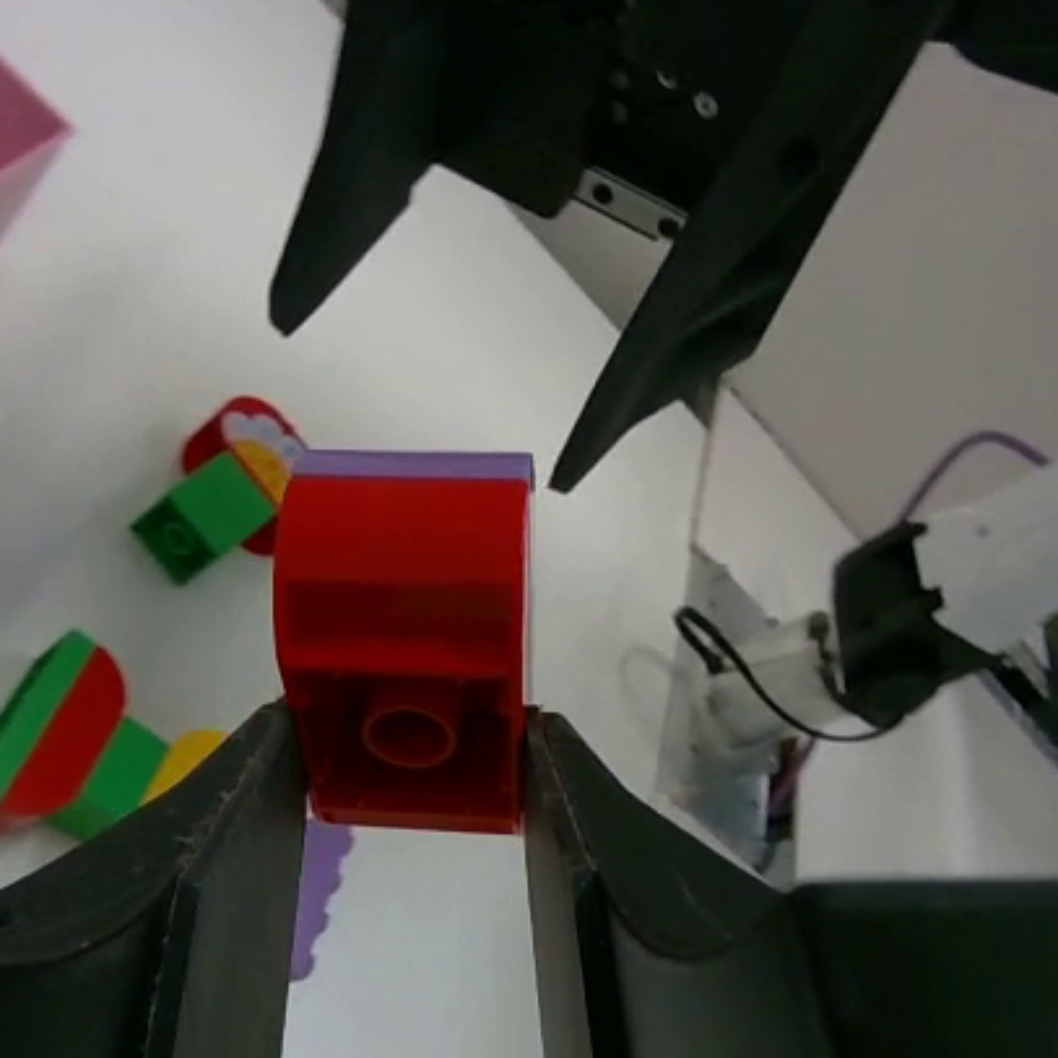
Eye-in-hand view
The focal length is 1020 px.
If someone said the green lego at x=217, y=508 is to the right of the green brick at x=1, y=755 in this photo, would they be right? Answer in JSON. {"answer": "yes"}
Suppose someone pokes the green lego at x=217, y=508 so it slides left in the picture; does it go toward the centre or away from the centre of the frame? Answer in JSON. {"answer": "away from the centre"}
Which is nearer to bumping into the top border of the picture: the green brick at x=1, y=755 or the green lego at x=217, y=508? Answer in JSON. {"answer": "the green lego"}
